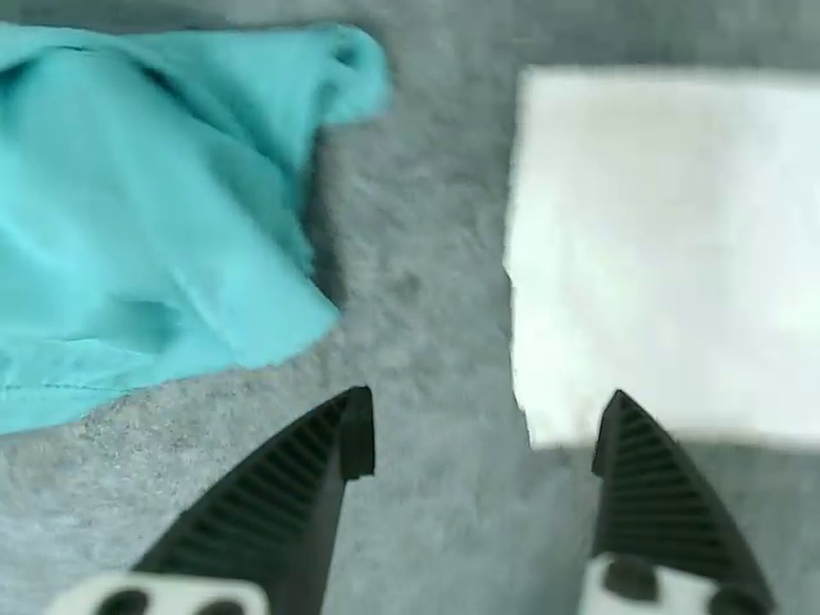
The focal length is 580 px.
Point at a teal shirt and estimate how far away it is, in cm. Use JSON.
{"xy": [142, 218], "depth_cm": 18.7}
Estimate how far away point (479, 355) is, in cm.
23.5
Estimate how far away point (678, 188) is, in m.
0.22
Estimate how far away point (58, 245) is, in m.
0.19
